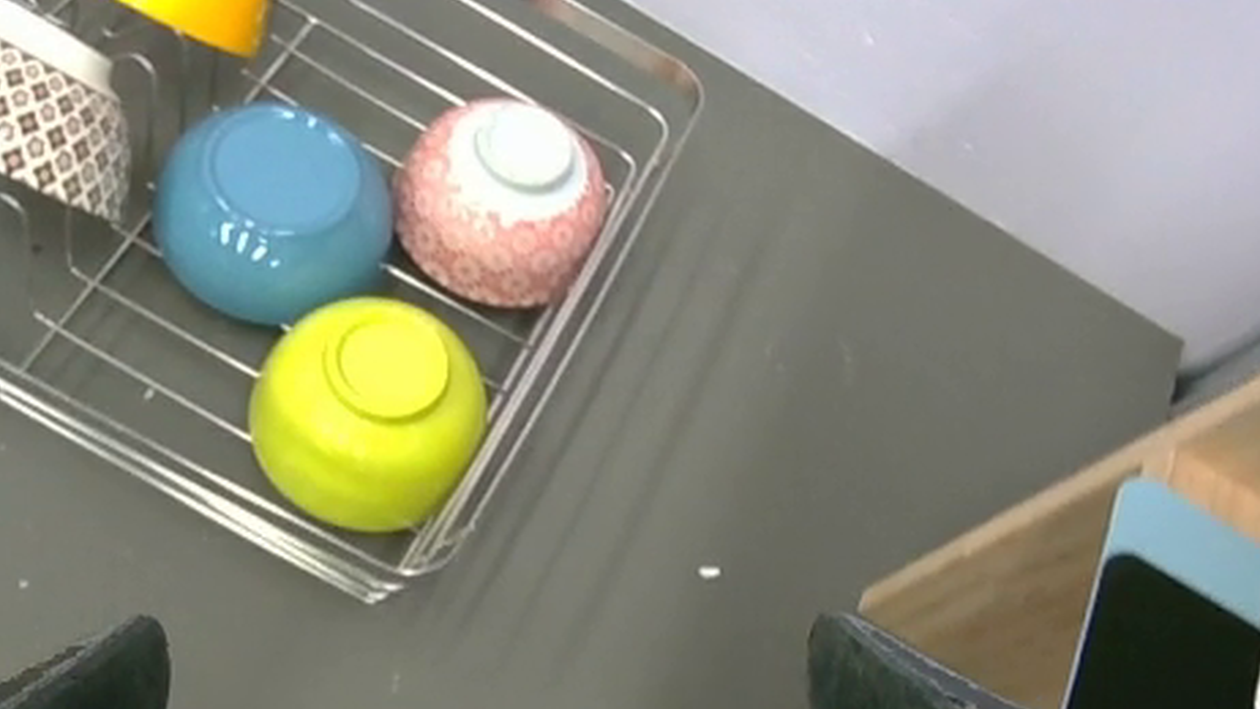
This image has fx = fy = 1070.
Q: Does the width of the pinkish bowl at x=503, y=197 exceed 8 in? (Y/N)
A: N
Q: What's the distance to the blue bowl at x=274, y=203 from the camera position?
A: Approx. 19.3 in
